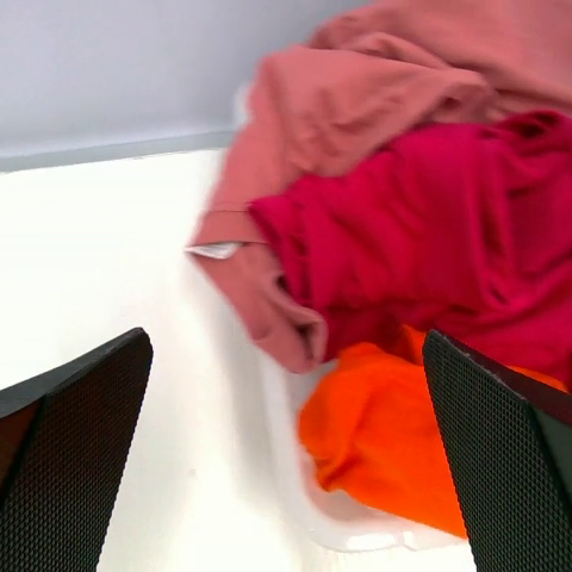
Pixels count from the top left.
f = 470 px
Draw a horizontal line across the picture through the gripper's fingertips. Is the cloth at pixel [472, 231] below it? No.
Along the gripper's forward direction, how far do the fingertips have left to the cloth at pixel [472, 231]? 9.6 centimetres.
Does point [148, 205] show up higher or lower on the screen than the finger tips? Higher.
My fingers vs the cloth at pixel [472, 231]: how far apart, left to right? 9.6 centimetres right.
